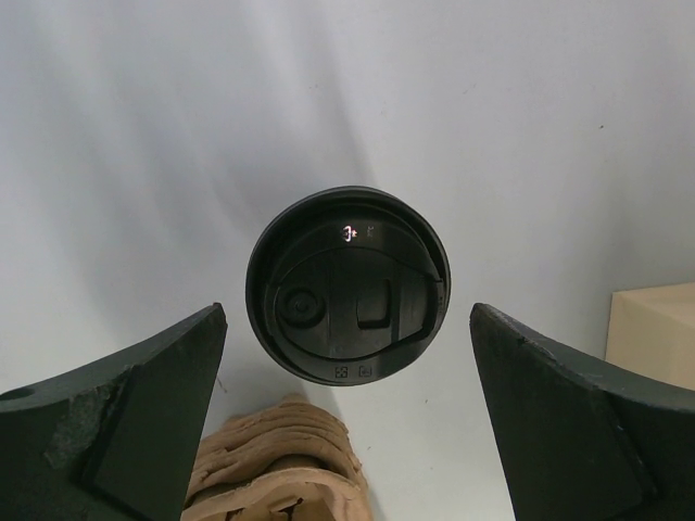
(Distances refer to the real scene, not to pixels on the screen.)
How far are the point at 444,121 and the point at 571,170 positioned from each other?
9.5 centimetres

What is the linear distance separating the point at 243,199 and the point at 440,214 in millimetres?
123

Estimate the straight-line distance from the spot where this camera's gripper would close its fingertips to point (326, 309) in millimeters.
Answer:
20

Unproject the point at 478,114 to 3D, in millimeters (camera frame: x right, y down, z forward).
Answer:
(78, -91, 258)

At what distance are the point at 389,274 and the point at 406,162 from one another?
115 mm

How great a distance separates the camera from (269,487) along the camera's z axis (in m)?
0.201

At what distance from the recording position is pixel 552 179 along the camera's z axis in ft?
0.910

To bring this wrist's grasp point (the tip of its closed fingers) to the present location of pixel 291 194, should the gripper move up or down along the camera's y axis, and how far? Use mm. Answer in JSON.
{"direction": "up", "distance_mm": 59}

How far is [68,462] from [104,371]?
23 millimetres

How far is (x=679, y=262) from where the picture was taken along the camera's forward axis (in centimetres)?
31.2

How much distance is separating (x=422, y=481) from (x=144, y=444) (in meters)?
0.292

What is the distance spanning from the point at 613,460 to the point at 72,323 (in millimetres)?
283

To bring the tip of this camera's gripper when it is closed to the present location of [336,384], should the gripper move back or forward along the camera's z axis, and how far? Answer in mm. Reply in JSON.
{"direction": "forward", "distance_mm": 36}

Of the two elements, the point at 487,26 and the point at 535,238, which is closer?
the point at 487,26

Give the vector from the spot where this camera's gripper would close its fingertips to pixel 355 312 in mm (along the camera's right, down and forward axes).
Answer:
(4, 2, 20)

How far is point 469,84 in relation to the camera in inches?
9.94

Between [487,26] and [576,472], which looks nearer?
[576,472]

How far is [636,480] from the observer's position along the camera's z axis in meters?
0.065

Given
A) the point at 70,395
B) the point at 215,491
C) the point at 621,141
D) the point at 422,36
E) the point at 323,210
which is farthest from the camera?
the point at 621,141

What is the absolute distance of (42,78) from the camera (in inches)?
8.61

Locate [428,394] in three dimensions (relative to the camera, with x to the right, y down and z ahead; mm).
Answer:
(56, 96, 310)

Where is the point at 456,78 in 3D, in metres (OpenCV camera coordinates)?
(0.062, -0.110, 0.250)

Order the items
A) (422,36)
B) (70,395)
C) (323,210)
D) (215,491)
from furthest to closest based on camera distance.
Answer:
(422,36)
(215,491)
(323,210)
(70,395)

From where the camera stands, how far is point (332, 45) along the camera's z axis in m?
0.235

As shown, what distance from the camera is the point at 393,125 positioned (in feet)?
0.828

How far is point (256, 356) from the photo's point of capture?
0.919 feet
